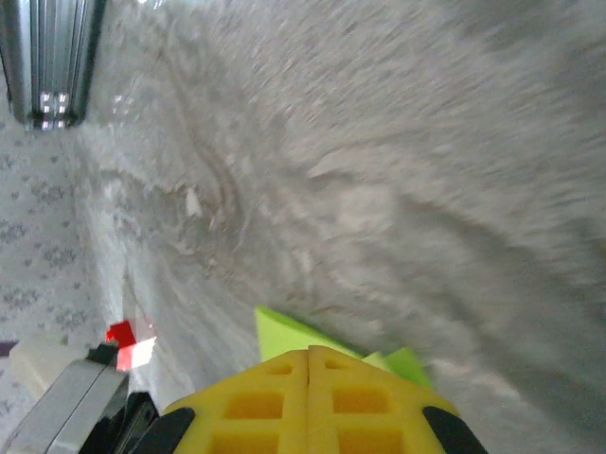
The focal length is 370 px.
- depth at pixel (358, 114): 0.11 meters
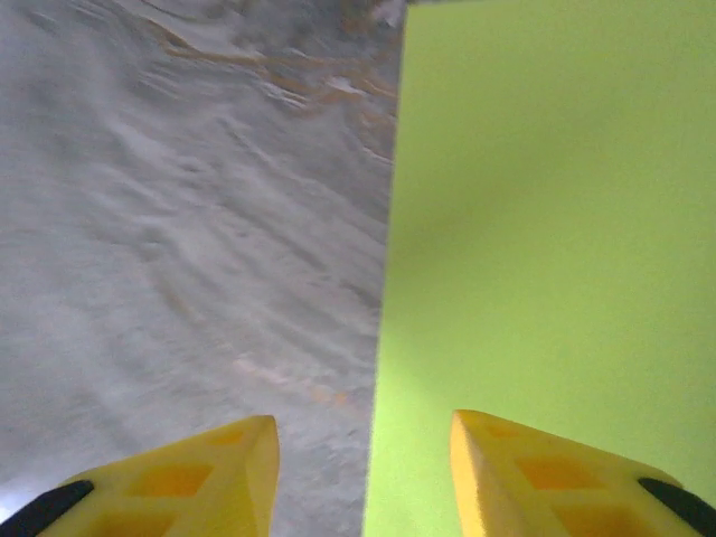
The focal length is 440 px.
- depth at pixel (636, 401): 0.11 meters
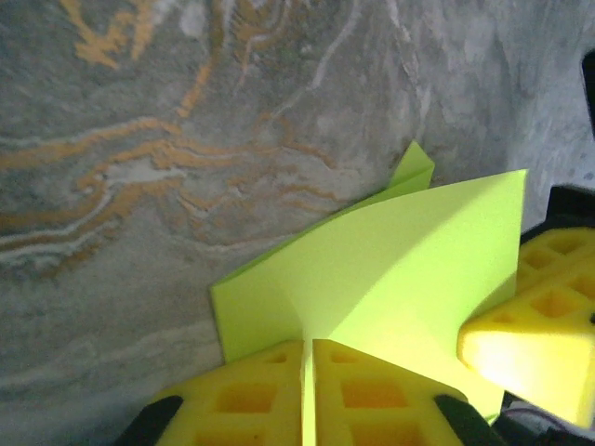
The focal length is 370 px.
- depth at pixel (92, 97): 0.04 meters
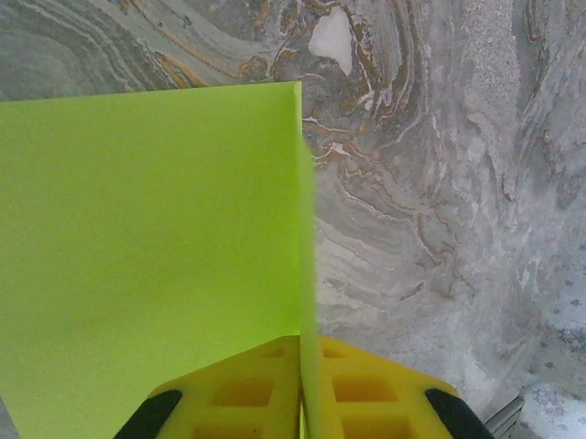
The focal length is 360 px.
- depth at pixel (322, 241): 0.15 meters
